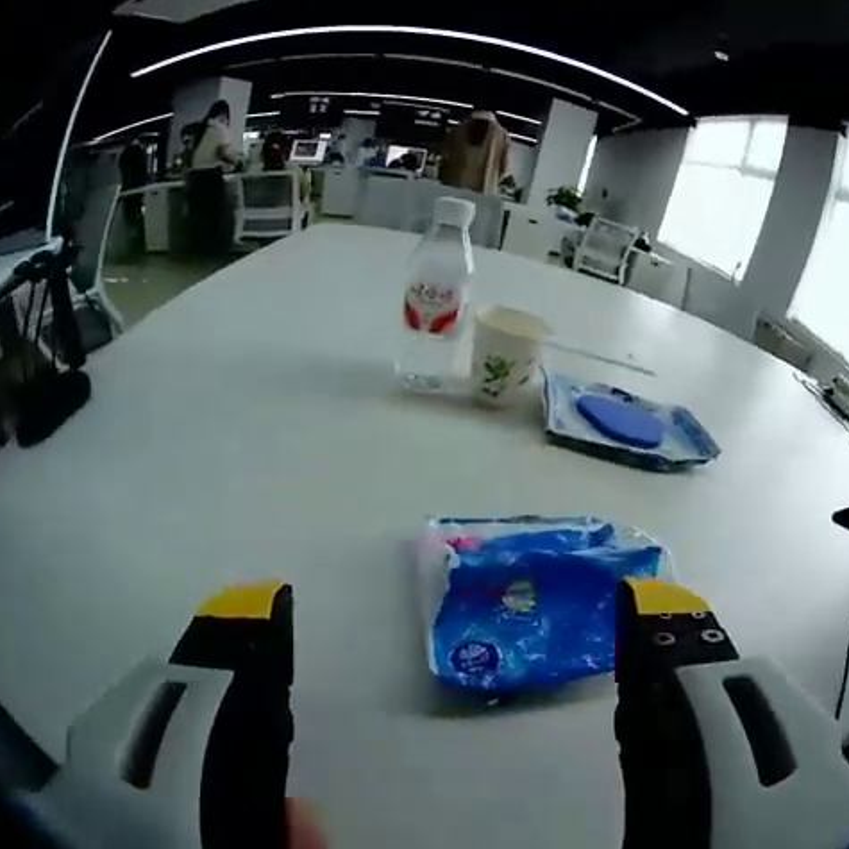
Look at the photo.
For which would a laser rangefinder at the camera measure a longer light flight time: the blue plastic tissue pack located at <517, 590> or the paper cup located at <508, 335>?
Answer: the paper cup
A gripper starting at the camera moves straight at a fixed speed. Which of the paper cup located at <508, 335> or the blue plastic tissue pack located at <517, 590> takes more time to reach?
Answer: the paper cup
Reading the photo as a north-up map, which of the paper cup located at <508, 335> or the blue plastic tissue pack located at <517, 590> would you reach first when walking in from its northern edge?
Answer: the paper cup
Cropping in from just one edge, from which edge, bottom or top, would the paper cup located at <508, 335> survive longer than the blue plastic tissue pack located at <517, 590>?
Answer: bottom
